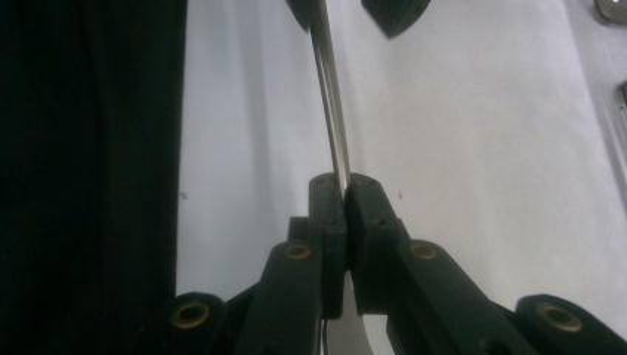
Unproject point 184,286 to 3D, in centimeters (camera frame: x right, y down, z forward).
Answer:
(-5.1, 4.3, 12.6)

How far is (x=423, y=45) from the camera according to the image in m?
0.180

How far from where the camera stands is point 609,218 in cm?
18.1

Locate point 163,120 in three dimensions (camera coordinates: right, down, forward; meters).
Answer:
(-0.068, -0.026, 0.145)

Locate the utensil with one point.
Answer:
(330, 95)

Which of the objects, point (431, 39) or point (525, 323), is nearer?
point (525, 323)

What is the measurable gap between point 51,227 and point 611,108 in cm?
31.8

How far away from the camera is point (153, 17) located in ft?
0.523

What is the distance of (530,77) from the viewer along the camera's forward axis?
0.192 metres

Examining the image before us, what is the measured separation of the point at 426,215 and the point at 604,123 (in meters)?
0.140

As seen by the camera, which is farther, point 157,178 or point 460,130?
point 460,130

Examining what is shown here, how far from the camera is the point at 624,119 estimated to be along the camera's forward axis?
20.1 cm

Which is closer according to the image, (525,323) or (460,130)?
(525,323)

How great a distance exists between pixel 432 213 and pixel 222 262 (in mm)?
100

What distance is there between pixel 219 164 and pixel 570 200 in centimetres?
18.9

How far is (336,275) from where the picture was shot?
78mm

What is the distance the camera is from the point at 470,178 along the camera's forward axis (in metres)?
0.167

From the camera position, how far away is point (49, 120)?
0.144 metres
